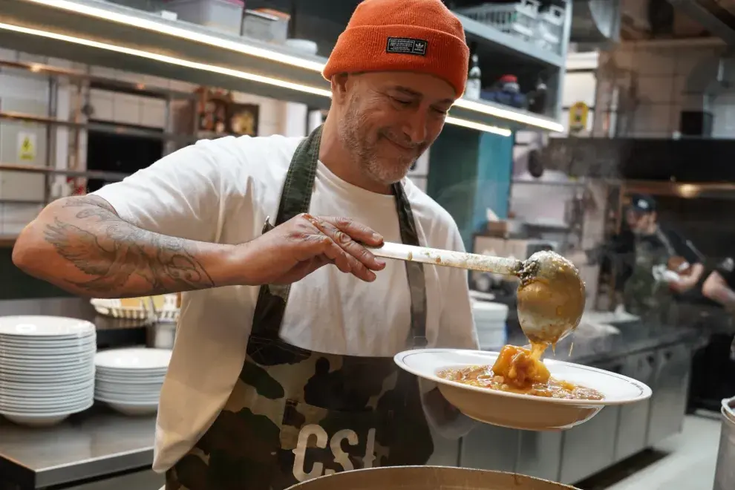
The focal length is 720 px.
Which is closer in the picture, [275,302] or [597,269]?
[275,302]

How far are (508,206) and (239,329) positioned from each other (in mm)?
3827

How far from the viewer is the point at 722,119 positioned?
4734 millimetres

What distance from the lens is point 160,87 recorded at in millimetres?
6172

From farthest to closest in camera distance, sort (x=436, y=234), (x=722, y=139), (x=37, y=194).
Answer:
1. (x=37, y=194)
2. (x=722, y=139)
3. (x=436, y=234)

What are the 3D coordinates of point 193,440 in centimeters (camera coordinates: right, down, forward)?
(-34, 38, 140)

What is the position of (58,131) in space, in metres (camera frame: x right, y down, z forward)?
(-2.47, -0.91, 5.76)

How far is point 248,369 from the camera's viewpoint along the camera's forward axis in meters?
1.40

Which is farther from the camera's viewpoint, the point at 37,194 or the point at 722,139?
the point at 37,194

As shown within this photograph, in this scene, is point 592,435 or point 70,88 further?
point 70,88

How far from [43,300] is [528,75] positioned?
2.83 meters

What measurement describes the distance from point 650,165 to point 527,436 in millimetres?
2502

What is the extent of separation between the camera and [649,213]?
16.1 feet

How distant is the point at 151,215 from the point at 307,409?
18.6 inches

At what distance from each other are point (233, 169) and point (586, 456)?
2.85m

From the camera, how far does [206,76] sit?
2.57 meters

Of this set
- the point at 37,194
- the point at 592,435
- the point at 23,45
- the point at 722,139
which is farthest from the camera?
the point at 37,194

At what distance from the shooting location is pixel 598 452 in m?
3.70

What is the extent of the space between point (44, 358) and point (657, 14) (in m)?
4.23

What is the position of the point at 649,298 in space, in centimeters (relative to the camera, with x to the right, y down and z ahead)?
(188, 35, 480)

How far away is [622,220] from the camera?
5.00 metres

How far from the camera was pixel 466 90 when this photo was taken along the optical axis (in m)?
3.17

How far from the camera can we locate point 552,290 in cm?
118
